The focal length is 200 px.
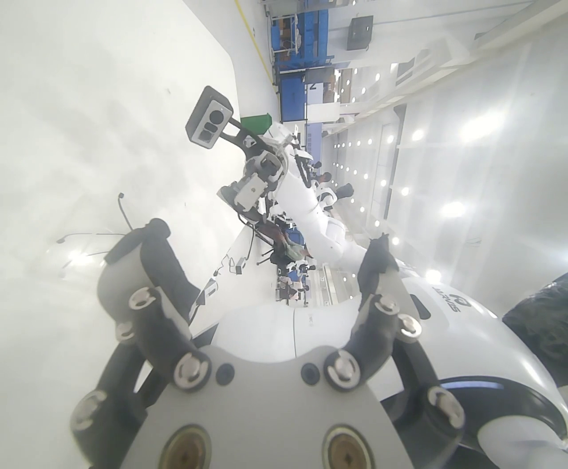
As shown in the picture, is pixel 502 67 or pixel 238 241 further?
pixel 502 67

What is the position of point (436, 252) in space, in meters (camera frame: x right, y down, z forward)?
(3.976, 0.487, 4.816)

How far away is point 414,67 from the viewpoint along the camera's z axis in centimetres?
447.0

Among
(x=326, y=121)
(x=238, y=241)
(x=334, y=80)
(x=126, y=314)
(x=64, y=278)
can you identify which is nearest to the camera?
(x=126, y=314)

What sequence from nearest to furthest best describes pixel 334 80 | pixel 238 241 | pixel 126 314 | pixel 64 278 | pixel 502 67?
pixel 126 314
pixel 64 278
pixel 238 241
pixel 502 67
pixel 334 80

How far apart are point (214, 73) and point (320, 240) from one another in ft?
1.788

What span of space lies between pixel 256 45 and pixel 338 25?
2.128 m

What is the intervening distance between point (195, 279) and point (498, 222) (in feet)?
18.082

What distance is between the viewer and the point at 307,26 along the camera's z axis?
4280 mm

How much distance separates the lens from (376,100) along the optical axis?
546.1cm

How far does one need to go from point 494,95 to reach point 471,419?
18.777 feet

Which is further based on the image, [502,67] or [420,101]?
[420,101]

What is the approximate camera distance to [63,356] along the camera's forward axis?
0.660 ft

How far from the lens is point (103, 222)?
0.244m

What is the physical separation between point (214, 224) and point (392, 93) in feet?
21.519

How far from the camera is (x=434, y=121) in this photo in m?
4.562

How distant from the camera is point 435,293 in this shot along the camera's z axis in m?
0.413

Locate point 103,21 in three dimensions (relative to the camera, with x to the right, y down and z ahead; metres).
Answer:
(-0.211, -0.262, 0.246)

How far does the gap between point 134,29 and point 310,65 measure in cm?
604.9

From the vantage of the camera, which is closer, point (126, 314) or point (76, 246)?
point (126, 314)

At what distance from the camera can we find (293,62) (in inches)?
187.83

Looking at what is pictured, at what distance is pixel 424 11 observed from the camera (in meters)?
3.851

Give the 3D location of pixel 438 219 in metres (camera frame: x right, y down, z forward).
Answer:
(3.898, -0.323, 4.684)
